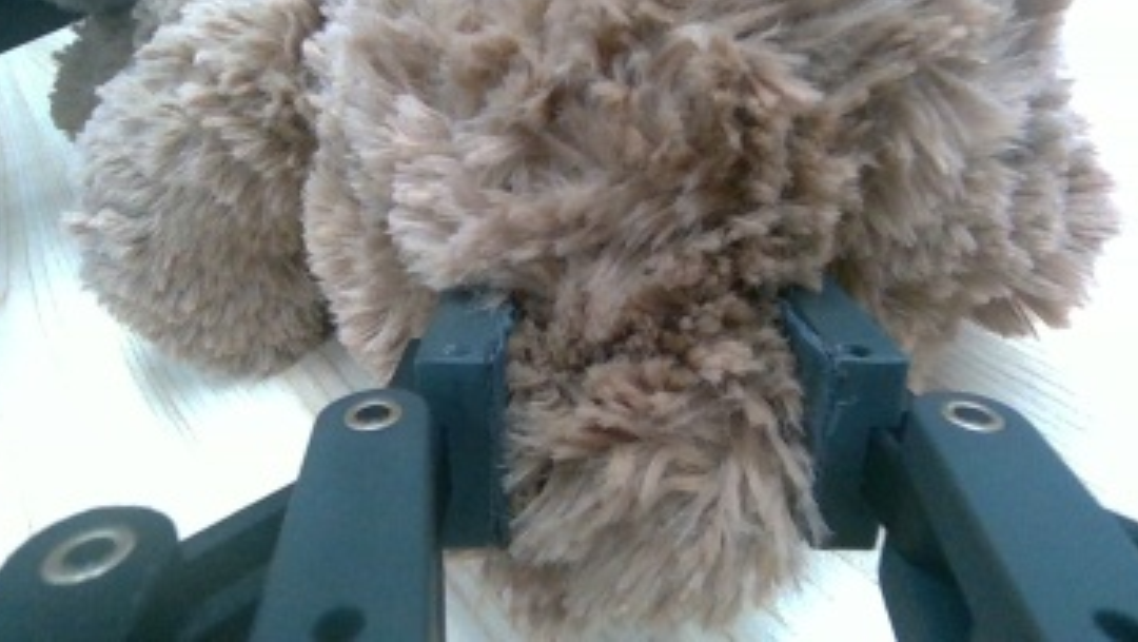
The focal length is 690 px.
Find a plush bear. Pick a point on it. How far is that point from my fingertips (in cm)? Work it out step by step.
Where the fingertips would meet: pixel (625, 302), depth ≈ 11.2 cm
Plush bear: pixel (614, 86), depth ≈ 7.7 cm
Ahead = object depth - fingertip depth = 7.7 - 11.2 = -3.5 cm
Right of the fingertips ≈ -0.4 cm
Down from the fingertips ≈ -2.6 cm
Straight-line distance = sqrt(ahead^2 + right^2 + down^2) = sqrt((-3.5)^2 + (-0.4)^2 + (-2.6)^2) = 4.4 cm
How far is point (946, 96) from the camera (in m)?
0.082
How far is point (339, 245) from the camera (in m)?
0.102
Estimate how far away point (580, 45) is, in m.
0.077
